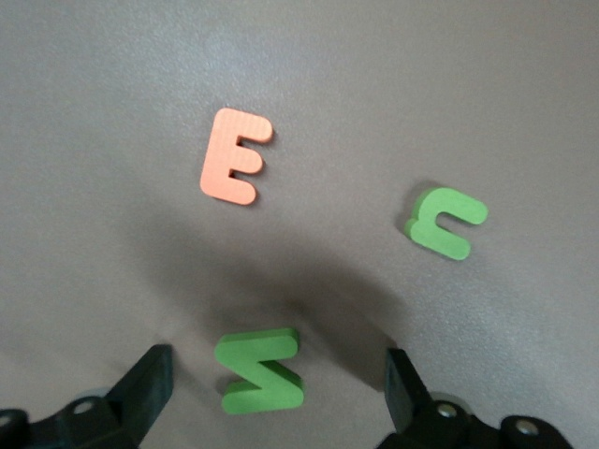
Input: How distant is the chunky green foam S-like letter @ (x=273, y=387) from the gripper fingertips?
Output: I'd put it at 2.4 cm.
